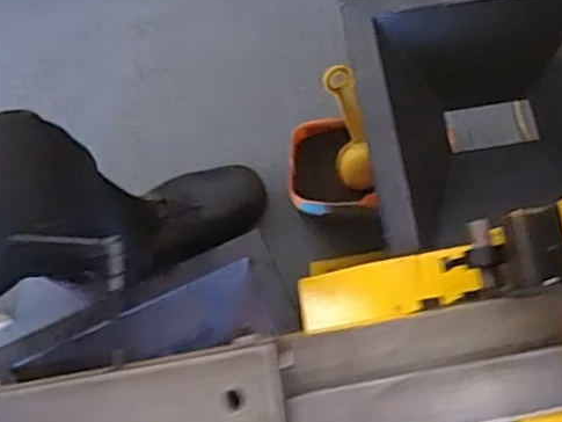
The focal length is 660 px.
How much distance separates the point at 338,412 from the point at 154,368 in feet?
0.277

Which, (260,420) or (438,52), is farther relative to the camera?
(438,52)

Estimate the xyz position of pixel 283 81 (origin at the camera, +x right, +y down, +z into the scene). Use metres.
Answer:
(0.004, -0.202, 1.014)

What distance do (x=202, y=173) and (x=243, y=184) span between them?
6.4cm

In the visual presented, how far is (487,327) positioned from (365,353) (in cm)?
6.2

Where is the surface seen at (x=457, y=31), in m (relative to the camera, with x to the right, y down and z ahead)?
(0.181, -0.184, 0.644)

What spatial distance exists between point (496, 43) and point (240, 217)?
16.77 inches

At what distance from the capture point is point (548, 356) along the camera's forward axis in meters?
0.306

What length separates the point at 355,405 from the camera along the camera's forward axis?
0.312m

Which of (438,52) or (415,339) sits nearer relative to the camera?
(415,339)

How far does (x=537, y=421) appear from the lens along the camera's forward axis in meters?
0.306

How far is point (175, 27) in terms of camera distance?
103.5 centimetres

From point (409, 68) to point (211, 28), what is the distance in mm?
462

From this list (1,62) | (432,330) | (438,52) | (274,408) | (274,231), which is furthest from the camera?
(1,62)

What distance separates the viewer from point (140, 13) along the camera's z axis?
1.036m

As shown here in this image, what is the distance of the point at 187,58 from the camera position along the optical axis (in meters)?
1.031

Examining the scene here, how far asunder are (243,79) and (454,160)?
0.432 metres

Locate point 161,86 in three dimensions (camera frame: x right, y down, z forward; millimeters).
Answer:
(-181, -193, 1022)

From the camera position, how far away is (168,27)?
3.395ft

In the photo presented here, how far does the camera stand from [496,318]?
32.6cm

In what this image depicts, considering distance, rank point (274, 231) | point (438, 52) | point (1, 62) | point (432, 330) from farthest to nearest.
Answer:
point (1, 62), point (274, 231), point (438, 52), point (432, 330)

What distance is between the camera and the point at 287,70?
1.016 m
